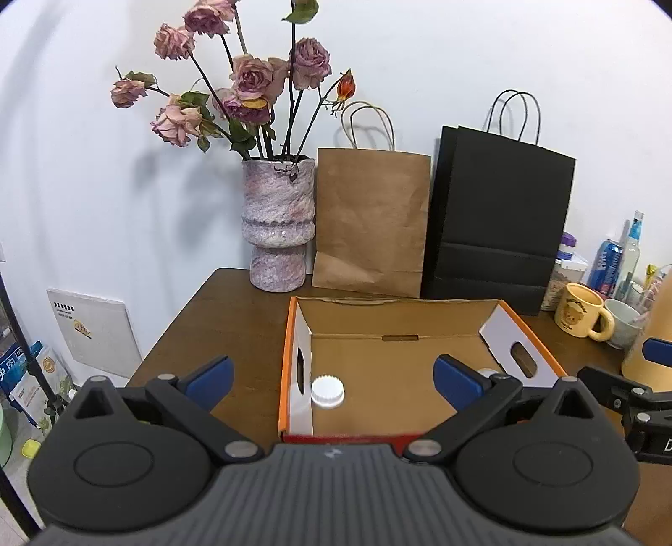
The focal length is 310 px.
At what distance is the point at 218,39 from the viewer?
1.507 ft

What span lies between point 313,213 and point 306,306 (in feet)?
0.644

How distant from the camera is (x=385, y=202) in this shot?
53.9 centimetres

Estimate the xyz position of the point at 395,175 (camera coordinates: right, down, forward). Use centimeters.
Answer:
(10.6, -18.4, 52.2)

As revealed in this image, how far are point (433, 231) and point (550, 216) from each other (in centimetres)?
23.3

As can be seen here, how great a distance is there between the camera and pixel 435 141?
539 millimetres

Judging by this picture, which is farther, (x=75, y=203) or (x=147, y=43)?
(x=75, y=203)

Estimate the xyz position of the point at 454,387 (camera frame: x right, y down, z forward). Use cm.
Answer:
(4.9, 4.4, 11.6)

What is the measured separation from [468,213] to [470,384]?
0.452 m

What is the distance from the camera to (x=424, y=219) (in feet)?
1.804

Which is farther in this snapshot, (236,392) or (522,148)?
(522,148)

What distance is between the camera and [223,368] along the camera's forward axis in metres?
0.125

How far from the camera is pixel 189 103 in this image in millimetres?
364

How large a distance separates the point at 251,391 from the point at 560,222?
58.9 centimetres

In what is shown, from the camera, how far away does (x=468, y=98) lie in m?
0.493

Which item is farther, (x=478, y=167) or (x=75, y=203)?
(x=75, y=203)

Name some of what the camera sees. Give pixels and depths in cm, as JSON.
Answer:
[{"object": "white cap", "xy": [328, 392], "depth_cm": 34.7}]

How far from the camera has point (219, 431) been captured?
2.55 inches
